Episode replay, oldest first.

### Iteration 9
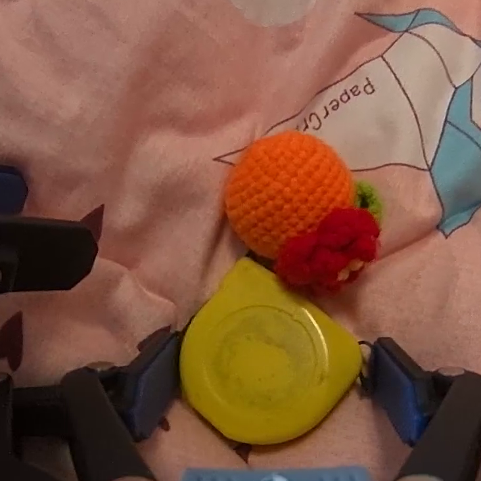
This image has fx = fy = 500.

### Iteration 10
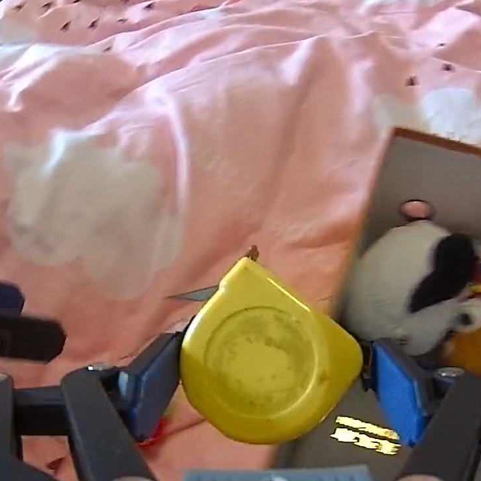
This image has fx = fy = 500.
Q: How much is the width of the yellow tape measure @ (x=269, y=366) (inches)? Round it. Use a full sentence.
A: The width across the yellow tape measure @ (x=269, y=366) works out to 2 inches.
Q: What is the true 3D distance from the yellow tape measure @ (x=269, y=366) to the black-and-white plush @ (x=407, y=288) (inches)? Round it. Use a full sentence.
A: The vector from the yellow tape measure @ (x=269, y=366) to the black-and-white plush @ (x=407, y=288) has a length of 7 inches.
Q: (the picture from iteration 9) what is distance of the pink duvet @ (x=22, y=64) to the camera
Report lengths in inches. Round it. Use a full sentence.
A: The pink duvet @ (x=22, y=64) has a depth from the camera of 5 inches.
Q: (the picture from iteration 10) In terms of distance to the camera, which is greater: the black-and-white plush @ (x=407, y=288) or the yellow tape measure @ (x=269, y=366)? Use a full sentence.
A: Comparing the yellow tape measure @ (x=269, y=366) and the black-and-white plush @ (x=407, y=288), the more distant object is the black-and-white plush.
